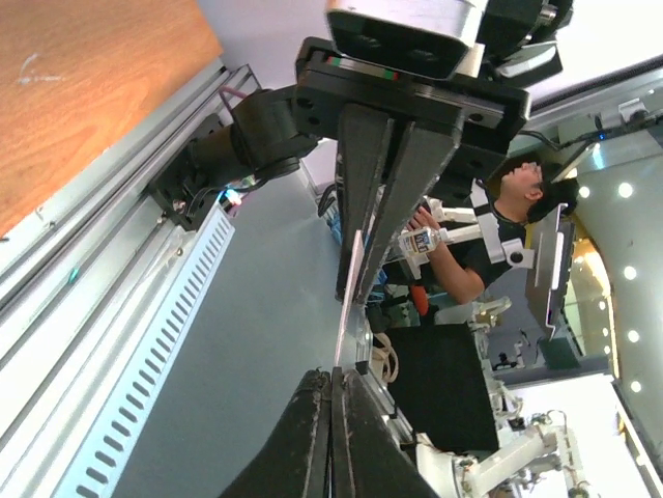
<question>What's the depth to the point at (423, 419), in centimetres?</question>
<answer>Its depth is about 132.2 cm.</answer>
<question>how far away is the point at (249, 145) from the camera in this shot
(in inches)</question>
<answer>Maybe 16.6 in.</answer>
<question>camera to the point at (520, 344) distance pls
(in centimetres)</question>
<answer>It's 371.7 cm away.</answer>
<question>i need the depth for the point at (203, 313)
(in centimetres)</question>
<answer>It's 42.3 cm away.</answer>
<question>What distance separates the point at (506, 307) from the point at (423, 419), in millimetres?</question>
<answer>Around 2525 mm.</answer>
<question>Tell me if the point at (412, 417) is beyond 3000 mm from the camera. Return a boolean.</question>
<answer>false</answer>
